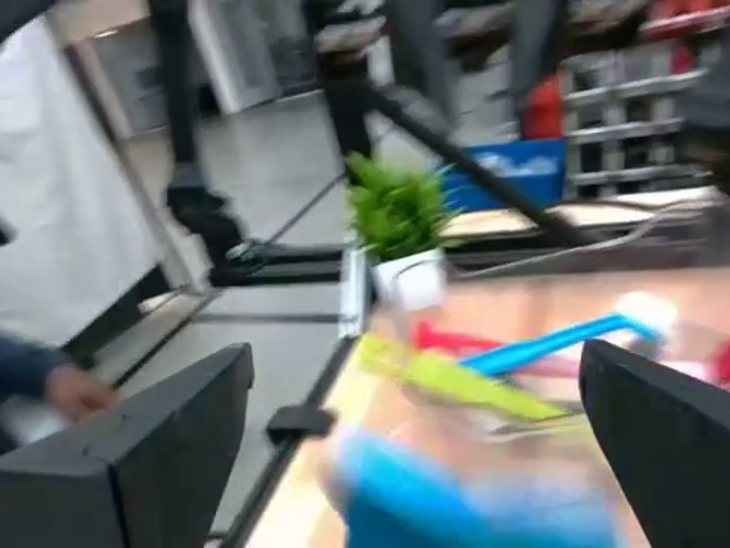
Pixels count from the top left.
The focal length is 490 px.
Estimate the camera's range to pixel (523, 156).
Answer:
About 208.5 centimeters from the camera.
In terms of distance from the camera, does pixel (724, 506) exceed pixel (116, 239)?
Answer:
No.
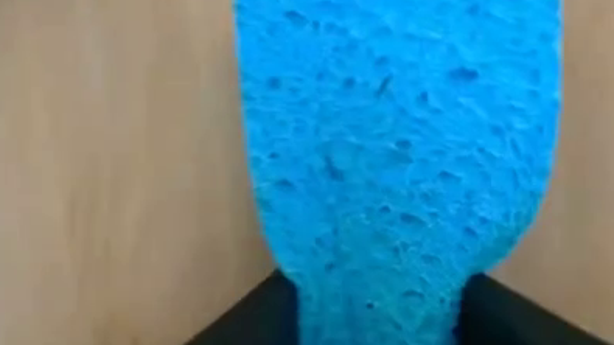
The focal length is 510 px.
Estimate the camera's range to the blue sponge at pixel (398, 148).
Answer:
About 8.4 centimeters from the camera.
